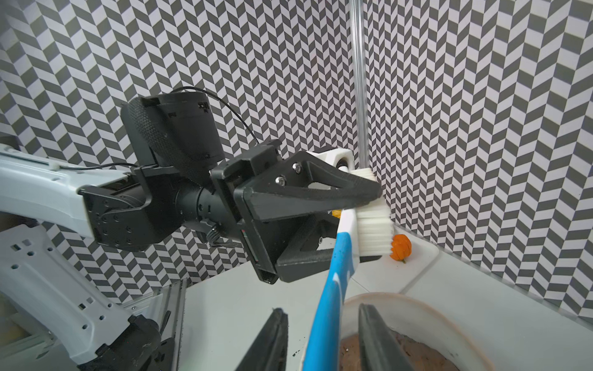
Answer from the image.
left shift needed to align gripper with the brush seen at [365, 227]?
no
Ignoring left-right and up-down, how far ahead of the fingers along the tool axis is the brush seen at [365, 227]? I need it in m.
0.031 m forward.
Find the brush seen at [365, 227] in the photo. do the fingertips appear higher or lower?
Lower.
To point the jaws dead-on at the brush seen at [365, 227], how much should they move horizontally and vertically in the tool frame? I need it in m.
0.025 m right; 0.022 m up.
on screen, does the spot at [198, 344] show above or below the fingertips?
Below.
